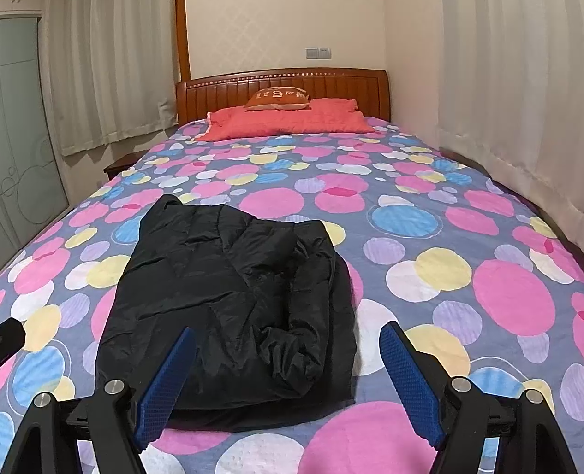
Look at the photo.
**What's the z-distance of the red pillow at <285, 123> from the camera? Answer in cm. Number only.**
138.3

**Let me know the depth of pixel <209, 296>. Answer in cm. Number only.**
26.1

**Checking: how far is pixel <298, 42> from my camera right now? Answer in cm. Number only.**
157.8

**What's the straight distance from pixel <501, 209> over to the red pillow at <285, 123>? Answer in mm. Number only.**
1107

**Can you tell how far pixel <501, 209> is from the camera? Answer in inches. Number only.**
22.6

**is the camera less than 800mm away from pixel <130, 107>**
No

